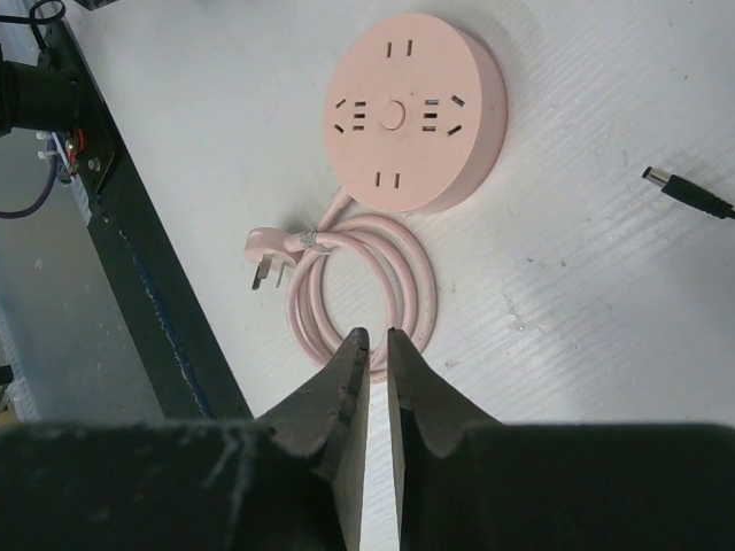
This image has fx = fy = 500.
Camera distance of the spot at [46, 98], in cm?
Approximately 49.2 cm.

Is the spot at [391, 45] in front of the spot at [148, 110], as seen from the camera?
Yes.

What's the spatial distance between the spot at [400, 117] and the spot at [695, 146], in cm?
That's roughly 13.1 cm.

